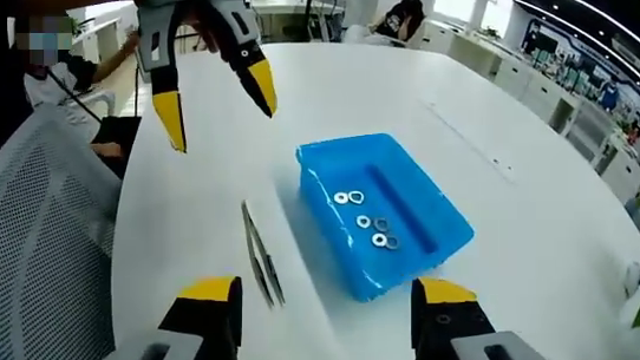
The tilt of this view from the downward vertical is 45°.
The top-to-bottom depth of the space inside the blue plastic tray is 5.0 centimetres.
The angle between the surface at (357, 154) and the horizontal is 86°.
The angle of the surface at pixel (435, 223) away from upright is 7°.
